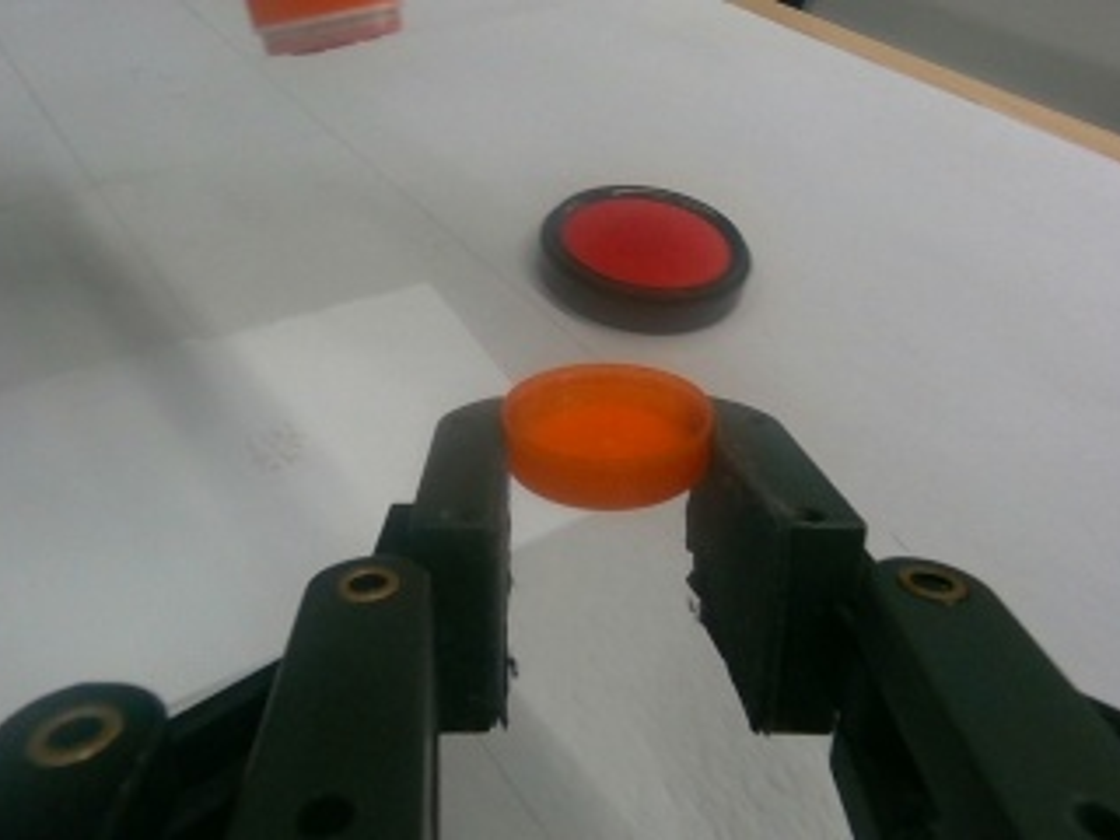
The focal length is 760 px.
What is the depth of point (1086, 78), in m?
1.31
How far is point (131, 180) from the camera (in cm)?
27.4
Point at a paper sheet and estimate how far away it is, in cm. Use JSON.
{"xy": [124, 502], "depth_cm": 17.5}
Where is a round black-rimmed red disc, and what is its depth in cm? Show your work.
Pixel: (645, 253)
Opposite edges: (551, 259), (747, 259)
Apparent size = 747 - 551 = 196 px
True size ≈ 6.3 cm
Distance = focal length * true size / apparent size = 760 * 6.3 / 196 = 24.4 cm
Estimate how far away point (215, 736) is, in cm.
6.4
